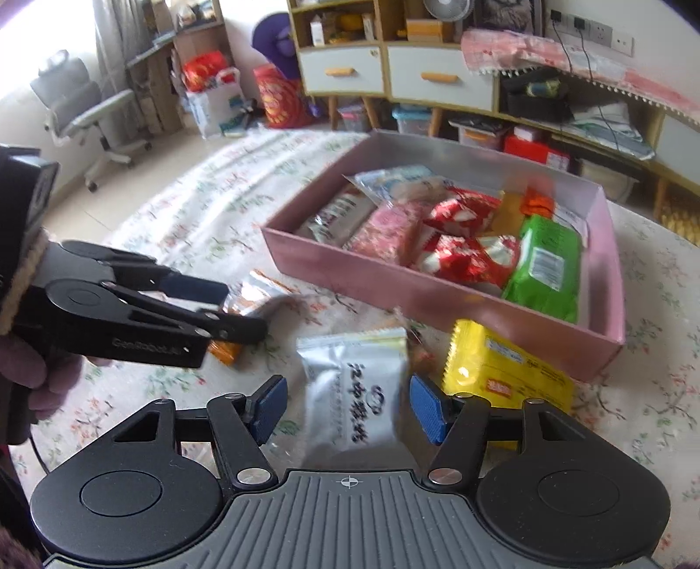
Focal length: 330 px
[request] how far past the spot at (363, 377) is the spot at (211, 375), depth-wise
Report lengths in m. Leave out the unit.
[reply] 0.068
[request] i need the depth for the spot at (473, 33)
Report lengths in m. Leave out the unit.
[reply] 0.710
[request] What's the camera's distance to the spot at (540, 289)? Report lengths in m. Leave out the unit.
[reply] 0.166
